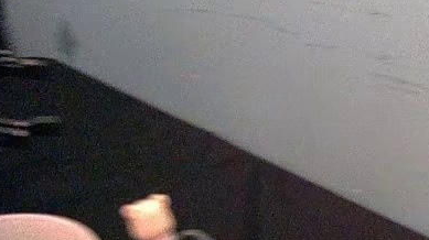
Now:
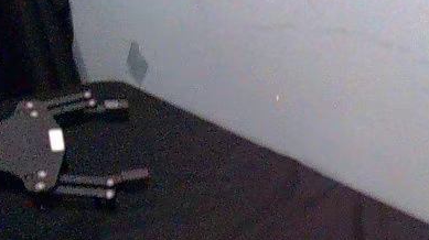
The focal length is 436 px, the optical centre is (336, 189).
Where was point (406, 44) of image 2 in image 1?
[297, 33]
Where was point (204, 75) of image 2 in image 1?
[131, 55]
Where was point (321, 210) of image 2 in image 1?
[224, 174]
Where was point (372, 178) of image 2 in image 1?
[273, 150]
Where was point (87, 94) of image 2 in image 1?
[8, 52]
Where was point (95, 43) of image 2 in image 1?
[27, 20]
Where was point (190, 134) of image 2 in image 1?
[114, 108]
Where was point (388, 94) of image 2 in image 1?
[285, 75]
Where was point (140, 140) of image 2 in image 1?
[65, 109]
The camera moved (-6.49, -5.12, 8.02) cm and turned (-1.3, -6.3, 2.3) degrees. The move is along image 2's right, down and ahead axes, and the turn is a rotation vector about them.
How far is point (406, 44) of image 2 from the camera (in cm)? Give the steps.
In image 1: (297, 33)
Lens distortion: small
Without the rotation = (297, 33) rotated by (1.3, 6.3, -2.3) degrees = (338, 23)
Shift in x = 338 - 406 = -68 px
Pixels from centre = 338 - 336 = 2 px
Depth = (focal length · move right - pixels from centre · move ahead) / shift = (436 · (-6.49) - 2 · 8.02) / (-68) = (-2829.64 - 16.04) / (-68) = -2845.68 / (-68) = 41.8 cm
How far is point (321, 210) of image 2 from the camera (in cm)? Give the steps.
In image 1: (224, 174)
Lens distortion: small
Without the rotation = (224, 174) rotated by (1.3, 6.3, -2.3) degrees = (273, 168)
Shift in x = 273 - 321 = -48 px
Pixels from centre = 273 - 336 = -63 px
Depth = (focal length · move right - pixels from centre · move ahead) / shift = (436 · (-6.49) - (-63) · 8.02) / (-48) = (-2829.64 - (-505.26)) / (-48) = -2324.38 / (-48) = 48.4 cm
